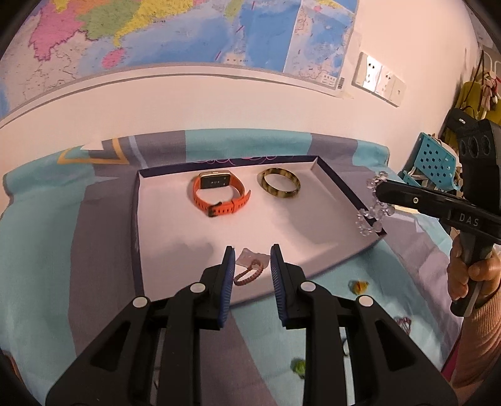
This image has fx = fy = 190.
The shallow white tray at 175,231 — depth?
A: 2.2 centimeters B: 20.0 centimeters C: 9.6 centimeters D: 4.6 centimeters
B
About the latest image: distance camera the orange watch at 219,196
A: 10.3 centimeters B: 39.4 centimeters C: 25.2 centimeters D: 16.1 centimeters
C
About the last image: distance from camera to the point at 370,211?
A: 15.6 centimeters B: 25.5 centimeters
A
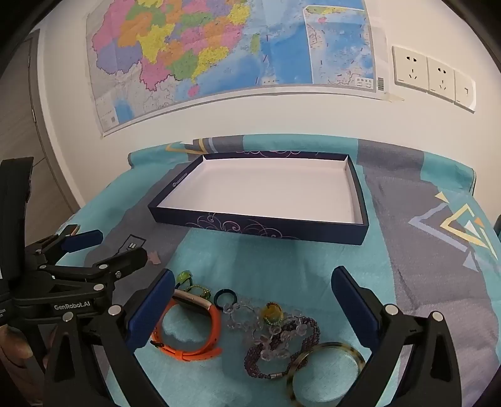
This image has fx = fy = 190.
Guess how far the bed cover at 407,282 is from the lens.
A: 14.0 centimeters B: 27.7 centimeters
A
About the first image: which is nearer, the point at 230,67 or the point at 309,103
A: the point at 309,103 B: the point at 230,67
B
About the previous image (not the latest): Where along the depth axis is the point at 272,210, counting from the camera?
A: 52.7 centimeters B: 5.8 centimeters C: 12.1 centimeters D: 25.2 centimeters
D
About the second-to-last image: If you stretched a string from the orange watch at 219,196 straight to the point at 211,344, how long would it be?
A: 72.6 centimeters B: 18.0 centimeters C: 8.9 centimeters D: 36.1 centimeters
B
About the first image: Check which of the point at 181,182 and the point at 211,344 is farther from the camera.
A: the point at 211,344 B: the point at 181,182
B
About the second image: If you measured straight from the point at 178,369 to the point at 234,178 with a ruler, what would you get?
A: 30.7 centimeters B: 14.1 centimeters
A
